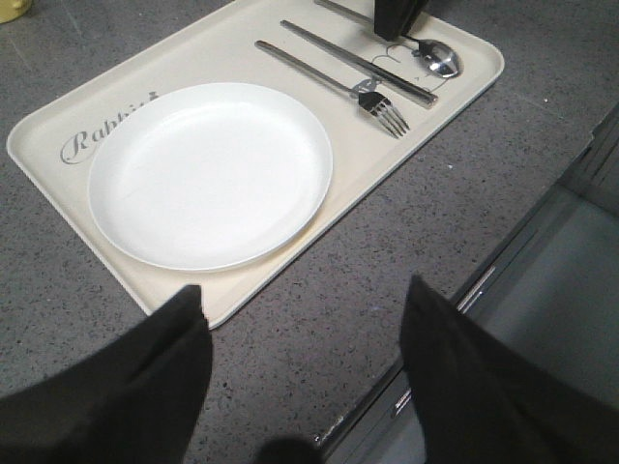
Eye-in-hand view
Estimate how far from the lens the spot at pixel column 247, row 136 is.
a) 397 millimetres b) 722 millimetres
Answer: a) 397 millimetres
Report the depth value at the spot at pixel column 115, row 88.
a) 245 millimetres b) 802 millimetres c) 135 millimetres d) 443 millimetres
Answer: d) 443 millimetres
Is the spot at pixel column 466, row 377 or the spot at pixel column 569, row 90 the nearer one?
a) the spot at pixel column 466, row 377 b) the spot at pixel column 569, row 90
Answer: a) the spot at pixel column 466, row 377
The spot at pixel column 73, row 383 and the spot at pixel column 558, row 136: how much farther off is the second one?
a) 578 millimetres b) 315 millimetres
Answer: b) 315 millimetres
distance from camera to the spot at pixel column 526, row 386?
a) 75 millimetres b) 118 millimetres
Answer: a) 75 millimetres
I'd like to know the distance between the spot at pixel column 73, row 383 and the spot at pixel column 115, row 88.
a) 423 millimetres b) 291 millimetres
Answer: a) 423 millimetres
